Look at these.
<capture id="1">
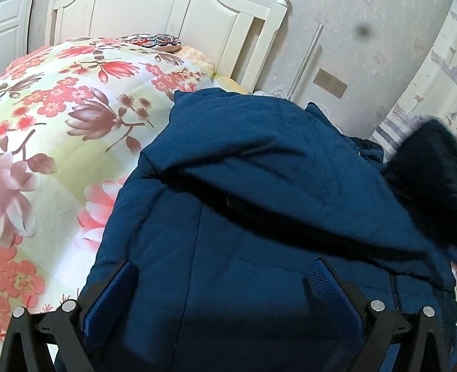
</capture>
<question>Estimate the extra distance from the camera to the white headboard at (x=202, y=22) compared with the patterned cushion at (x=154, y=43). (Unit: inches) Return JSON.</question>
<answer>{"result_in": 6.4}</answer>
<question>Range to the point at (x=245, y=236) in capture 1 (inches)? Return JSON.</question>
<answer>{"result_in": 5.7}</answer>
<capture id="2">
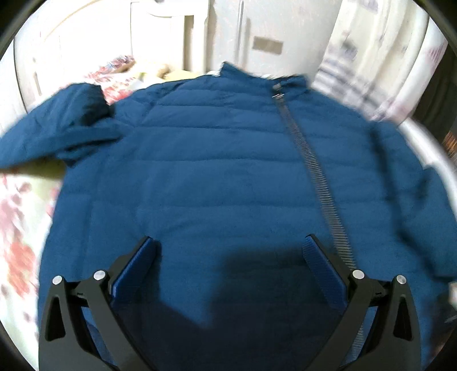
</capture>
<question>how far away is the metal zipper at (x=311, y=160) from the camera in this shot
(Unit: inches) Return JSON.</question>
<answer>{"result_in": 7.2}</answer>
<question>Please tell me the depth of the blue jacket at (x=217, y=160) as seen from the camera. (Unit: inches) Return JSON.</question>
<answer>{"result_in": 6.5}</answer>
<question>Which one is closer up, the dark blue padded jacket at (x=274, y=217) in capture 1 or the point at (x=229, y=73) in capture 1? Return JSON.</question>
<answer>{"result": "dark blue padded jacket at (x=274, y=217) in capture 1"}</answer>
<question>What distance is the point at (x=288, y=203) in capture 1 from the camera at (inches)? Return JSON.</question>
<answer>{"result_in": 5.3}</answer>
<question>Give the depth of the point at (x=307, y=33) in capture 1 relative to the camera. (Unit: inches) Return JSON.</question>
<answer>{"result_in": 30.9}</answer>
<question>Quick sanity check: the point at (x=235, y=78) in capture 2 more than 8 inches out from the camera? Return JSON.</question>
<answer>{"result": true}</answer>
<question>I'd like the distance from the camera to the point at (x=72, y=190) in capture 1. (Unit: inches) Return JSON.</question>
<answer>{"result_in": 4.9}</answer>
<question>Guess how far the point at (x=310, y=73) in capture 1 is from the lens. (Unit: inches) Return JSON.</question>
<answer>{"result_in": 36.4}</answer>
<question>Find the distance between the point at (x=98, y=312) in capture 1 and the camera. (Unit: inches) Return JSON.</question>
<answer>{"result_in": 2.5}</answer>
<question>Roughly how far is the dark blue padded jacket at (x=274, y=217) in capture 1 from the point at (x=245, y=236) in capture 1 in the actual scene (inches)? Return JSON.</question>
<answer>{"result_in": 1.0}</answer>
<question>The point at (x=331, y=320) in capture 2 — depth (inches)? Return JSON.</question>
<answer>{"result_in": 3.2}</answer>
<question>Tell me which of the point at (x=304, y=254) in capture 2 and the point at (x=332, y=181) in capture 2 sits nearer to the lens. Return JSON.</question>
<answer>{"result": "point at (x=304, y=254) in capture 2"}</answer>
